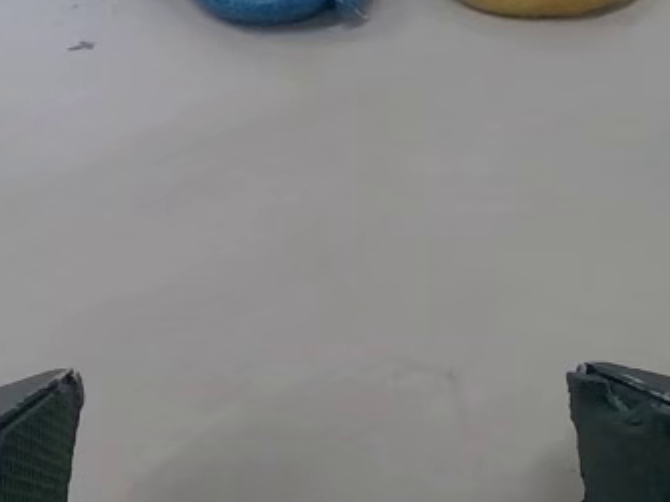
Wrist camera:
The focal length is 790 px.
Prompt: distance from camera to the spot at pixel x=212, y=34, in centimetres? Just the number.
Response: 25.6

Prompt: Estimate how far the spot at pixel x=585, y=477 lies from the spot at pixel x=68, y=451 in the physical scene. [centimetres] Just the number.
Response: 6.3

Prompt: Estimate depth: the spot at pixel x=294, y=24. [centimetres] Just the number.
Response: 25.8

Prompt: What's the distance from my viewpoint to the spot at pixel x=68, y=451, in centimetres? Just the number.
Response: 9.4

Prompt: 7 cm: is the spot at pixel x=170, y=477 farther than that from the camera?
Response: yes

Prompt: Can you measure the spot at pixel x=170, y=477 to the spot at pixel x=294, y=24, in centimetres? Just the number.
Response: 16.9

